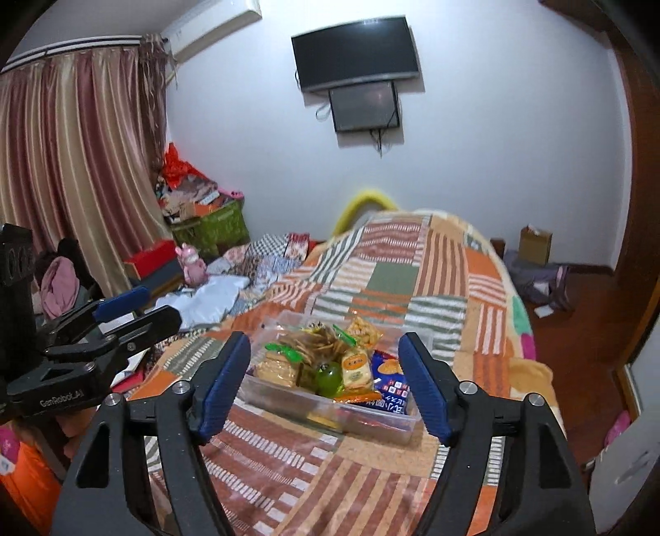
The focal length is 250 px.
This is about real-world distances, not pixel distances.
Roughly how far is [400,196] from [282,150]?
86.5 cm

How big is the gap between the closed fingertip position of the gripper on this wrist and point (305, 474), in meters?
0.22

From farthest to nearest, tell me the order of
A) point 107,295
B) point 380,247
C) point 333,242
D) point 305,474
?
point 107,295 > point 333,242 > point 380,247 > point 305,474

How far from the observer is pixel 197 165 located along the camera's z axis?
1.89m

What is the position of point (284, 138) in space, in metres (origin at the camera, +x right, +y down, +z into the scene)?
(-0.266, -0.926, 1.568)

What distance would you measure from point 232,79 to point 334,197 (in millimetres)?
1228

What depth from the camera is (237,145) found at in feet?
5.54

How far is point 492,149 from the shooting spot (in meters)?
1.15

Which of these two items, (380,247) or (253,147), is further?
(253,147)

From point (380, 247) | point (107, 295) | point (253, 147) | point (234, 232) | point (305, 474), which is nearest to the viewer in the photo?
point (305, 474)

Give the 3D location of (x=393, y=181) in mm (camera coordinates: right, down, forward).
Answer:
(447, -581, 1492)

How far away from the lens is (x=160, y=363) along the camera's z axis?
467 mm

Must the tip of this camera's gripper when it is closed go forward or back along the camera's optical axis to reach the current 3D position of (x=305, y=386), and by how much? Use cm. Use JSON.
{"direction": "forward", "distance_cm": 17.1}

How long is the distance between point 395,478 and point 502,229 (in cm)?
169.0

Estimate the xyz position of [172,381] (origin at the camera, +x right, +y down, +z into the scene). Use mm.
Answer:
(-293, 211, 404)

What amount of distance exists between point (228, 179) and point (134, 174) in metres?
0.79

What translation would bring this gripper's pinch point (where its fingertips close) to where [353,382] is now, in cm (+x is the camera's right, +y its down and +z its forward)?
(3.4, 8.7, 14.0)

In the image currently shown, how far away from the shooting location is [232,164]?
5.874ft

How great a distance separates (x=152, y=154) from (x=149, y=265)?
1268 mm

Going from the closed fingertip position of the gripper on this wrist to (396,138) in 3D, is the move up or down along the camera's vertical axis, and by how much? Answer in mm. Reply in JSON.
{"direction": "up", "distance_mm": 852}

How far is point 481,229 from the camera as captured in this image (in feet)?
4.69

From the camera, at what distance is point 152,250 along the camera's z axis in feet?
3.51

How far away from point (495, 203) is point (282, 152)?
4.833ft

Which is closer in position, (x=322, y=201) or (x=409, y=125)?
(x=409, y=125)

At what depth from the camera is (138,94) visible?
1.27m

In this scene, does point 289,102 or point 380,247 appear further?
point 289,102

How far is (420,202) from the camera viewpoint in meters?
1.50
